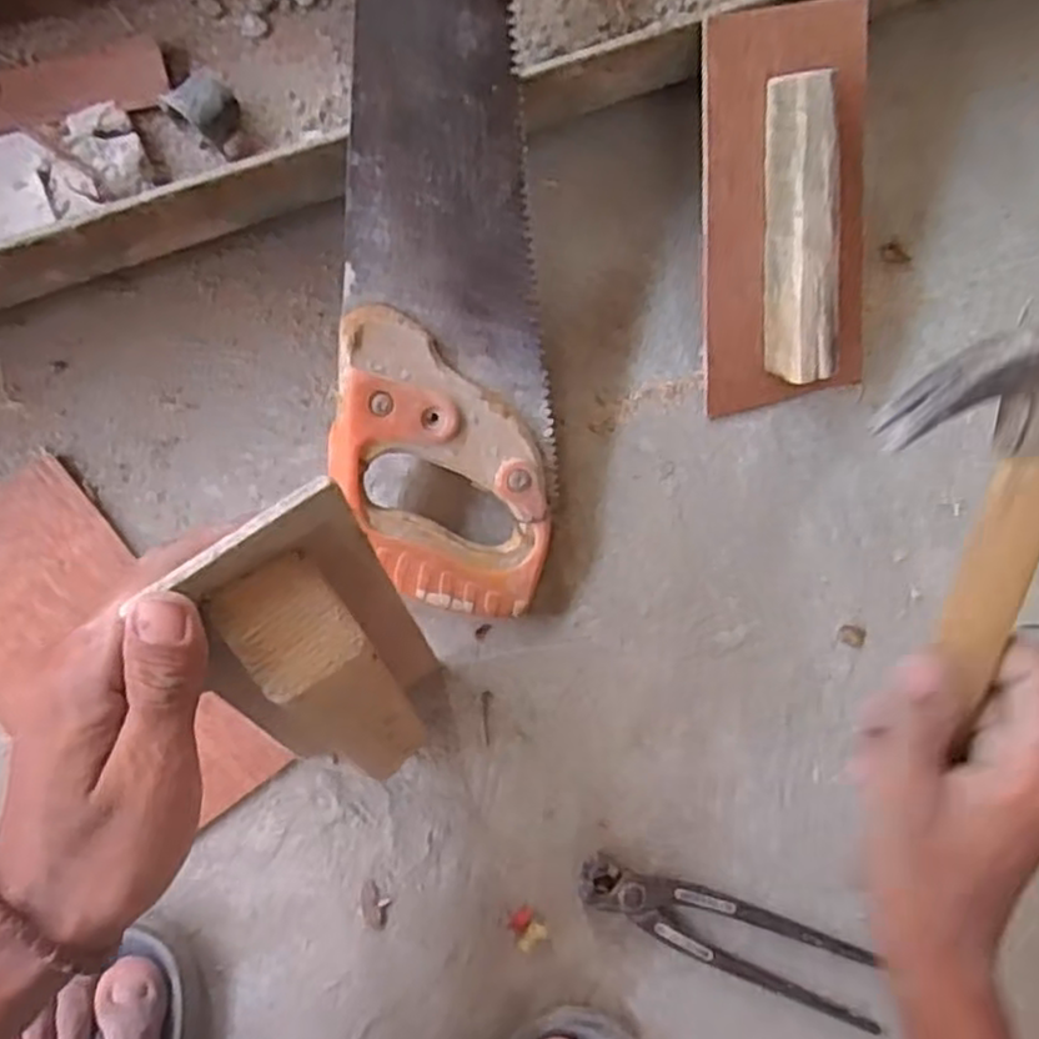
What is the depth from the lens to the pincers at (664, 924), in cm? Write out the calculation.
Edges: (580, 896), (877, 1023)
Physical size across the line of sight ≈ 18.1 cm
Size in pixels = √((877 - 580)² + (1023 - 896)²) = 323 px
Focal length ≈ 880 px
Depth = focal length · physical size / size in pixels = 880 · 18.1 / 323 = 49.3 cm
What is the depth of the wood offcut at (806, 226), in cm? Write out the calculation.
Edges: (802, 71), (802, 386)
Physical size across the line of sight ≈ 15.7 cm
Size in pixels = 386 - 71 = 315 px
Depth = focal length · physical size / size in pixels = 880 · 15.7 / 315 = 43.9 cm
